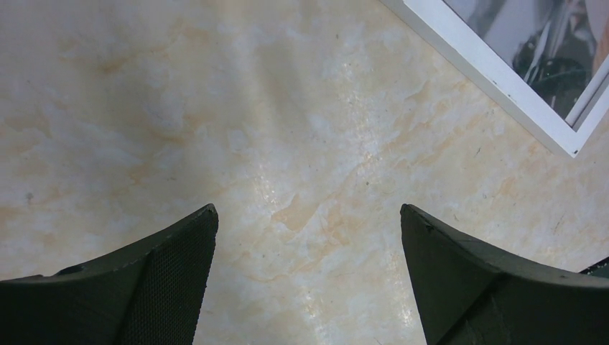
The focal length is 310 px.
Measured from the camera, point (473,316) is 8cm away.
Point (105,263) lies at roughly 8cm from the camera.
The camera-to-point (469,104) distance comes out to 28cm.
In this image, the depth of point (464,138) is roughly 29cm.
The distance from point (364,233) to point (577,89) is 26cm.
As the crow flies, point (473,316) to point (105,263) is 10cm.
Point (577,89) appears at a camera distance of 30cm.
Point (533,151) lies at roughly 32cm from the camera.
